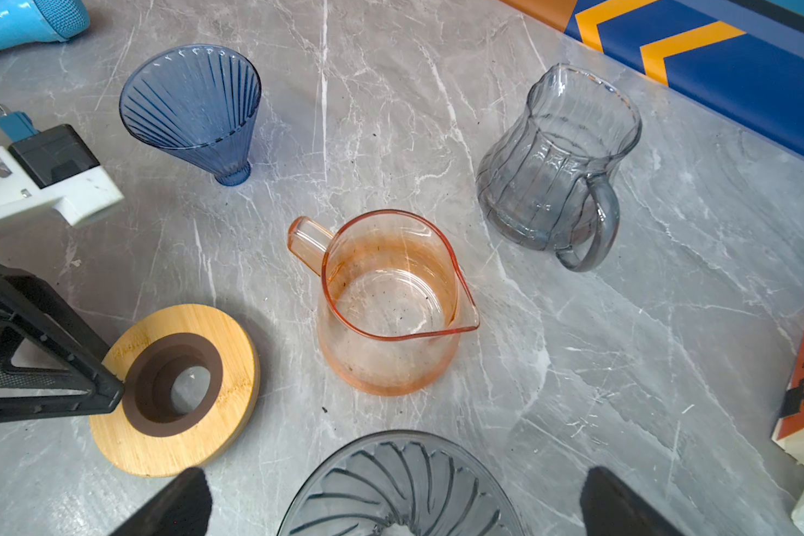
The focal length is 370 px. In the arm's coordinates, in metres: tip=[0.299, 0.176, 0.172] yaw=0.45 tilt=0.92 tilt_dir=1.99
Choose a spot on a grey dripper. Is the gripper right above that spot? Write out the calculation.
Grey dripper: at (401, 532)
Where the gripper would land: (390, 477)
Error right in the image ≈ 0.008 m
Error up in the image ≈ -0.029 m
Image right, in the arm's axes = (cos(yaw), sin(yaw)) = (cos(0.45), sin(0.45)) = (0.900, 0.435)
Image up, in the arm's axes = (-sin(yaw), cos(yaw)) = (-0.435, 0.900)
Move = error right × image right + error up × image up = 0.008 × (0.900, 0.435) + (-0.029) × (-0.435, 0.900) = (0.020, -0.023) m
Target = tip + move = (0.299, 0.176) + (0.020, -0.023) = (0.319, 0.153) m
Length of the move = √(0.020² + (-0.023)²) = 0.030 m
Lined up (within 0.02 m)? 0.030 ≥ 0.02, so no
